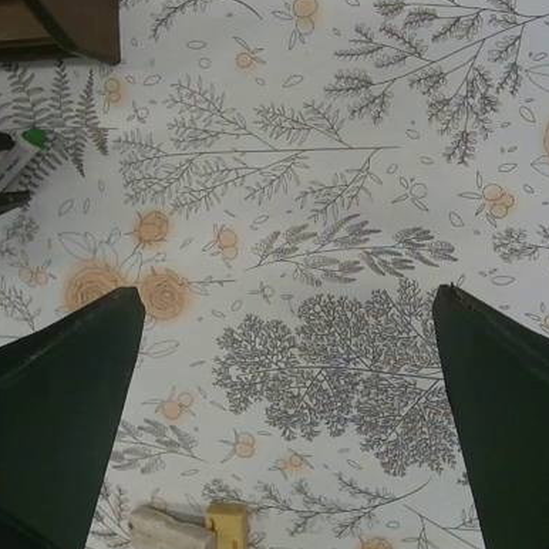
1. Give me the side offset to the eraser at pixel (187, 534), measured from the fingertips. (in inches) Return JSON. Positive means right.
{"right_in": -2.2}
